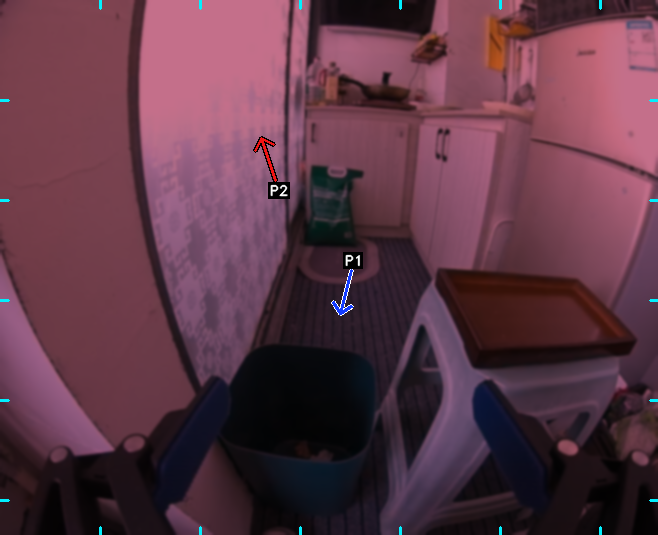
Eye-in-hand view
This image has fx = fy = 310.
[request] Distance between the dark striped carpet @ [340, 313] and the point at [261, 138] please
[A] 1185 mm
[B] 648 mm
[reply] B
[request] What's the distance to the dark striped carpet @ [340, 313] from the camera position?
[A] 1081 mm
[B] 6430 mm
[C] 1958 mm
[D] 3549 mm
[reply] A
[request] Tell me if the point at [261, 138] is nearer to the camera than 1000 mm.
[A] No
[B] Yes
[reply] B
